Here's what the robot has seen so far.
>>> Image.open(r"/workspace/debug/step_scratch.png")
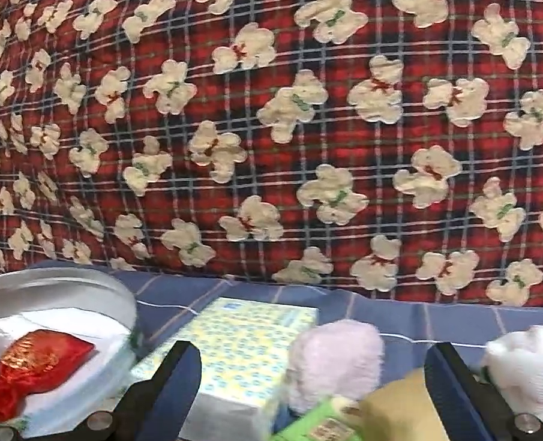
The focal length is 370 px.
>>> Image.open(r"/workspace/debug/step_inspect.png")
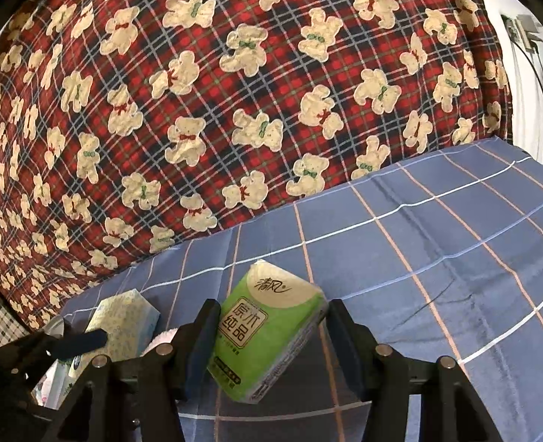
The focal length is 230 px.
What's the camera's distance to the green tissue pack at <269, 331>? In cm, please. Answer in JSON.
{"answer_cm": 9.8}
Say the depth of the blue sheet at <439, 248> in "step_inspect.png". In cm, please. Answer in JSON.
{"answer_cm": 17.7}
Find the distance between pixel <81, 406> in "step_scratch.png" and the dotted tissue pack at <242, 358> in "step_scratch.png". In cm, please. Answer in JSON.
{"answer_cm": 10.6}
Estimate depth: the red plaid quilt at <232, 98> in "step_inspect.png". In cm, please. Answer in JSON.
{"answer_cm": 27.4}
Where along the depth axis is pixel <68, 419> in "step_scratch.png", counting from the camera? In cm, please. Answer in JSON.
{"answer_cm": 15.6}
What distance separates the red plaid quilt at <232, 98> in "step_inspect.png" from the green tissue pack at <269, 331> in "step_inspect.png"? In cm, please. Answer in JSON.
{"answer_cm": 28.2}
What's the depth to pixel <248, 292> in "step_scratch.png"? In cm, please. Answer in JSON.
{"answer_cm": 45.6}
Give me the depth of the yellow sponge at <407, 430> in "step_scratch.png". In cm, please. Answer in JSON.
{"answer_cm": 15.0}
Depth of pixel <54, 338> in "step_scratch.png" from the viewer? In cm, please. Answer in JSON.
{"answer_cm": 26.6}
